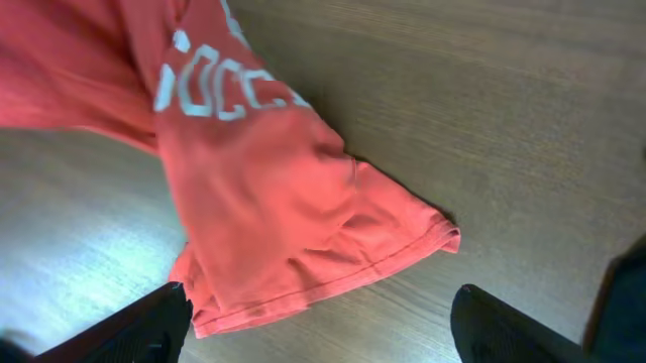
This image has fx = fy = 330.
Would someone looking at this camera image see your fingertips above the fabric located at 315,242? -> No.
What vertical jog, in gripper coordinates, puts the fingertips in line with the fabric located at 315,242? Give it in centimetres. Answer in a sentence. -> The TCP, moving up or down in the tool frame to center on the fabric located at 315,242, needs to go 13.7 cm down.
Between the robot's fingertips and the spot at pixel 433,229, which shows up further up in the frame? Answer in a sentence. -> In the frame, the spot at pixel 433,229 appears further up.
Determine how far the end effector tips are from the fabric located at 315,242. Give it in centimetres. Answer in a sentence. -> The gap from the gripper tips to the fabric located at 315,242 is around 26.1 cm.
